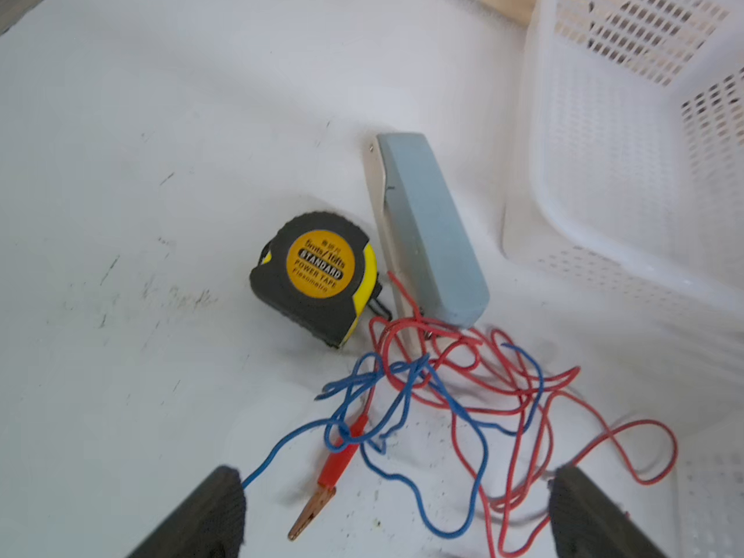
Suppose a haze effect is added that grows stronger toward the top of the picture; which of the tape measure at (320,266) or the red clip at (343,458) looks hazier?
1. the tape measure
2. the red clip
1. the tape measure
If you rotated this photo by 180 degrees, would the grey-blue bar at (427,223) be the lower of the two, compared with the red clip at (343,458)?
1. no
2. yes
2. yes
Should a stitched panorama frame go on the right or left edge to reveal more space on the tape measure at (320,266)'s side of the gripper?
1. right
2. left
2. left
